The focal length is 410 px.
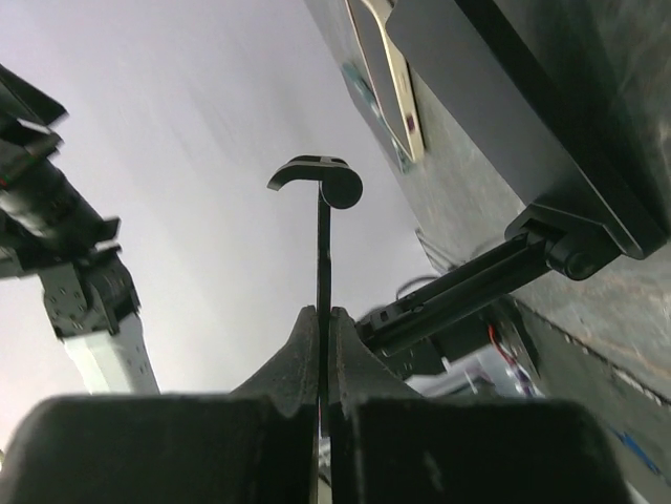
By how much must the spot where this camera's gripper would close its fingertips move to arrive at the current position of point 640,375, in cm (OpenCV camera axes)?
(14.6, 3.7, 4.2)

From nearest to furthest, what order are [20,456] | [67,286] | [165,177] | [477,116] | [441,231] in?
[20,456] → [477,116] → [67,286] → [441,231] → [165,177]

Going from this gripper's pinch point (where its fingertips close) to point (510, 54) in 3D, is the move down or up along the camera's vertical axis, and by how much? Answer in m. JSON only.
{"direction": "up", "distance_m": 0.075}

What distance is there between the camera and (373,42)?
0.291 meters

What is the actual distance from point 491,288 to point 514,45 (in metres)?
0.079

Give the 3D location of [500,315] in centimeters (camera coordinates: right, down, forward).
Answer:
(14.8, 5.5, 36.2)

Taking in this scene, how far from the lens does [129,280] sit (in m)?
0.457

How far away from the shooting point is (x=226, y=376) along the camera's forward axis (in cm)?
79.2

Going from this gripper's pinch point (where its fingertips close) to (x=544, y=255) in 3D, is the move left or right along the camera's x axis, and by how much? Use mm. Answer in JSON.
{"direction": "right", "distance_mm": 76}

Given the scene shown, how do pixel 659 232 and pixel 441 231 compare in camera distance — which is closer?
pixel 659 232

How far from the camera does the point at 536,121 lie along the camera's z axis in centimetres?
11.9

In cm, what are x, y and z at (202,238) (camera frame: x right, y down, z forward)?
(-23.6, -2.5, 73.9)

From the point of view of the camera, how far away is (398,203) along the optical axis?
0.727 m

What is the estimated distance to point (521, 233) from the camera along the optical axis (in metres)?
0.157

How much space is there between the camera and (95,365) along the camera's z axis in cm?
41.8

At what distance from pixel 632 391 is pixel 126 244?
0.757 metres

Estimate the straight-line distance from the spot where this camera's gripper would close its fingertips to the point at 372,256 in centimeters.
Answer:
60.2

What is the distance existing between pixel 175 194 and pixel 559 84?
687 millimetres

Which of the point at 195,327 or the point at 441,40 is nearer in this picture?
the point at 441,40

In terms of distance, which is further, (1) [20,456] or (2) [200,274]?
(2) [200,274]

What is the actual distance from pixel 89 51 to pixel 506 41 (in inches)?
30.66

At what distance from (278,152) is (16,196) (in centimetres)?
42.9

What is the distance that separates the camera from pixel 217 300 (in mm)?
762

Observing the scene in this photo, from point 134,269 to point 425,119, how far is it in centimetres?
63.0

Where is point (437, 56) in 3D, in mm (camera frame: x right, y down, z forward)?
(36, -68, 140)

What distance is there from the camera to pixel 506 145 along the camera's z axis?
145 millimetres

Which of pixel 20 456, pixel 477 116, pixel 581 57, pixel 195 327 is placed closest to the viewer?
pixel 20 456
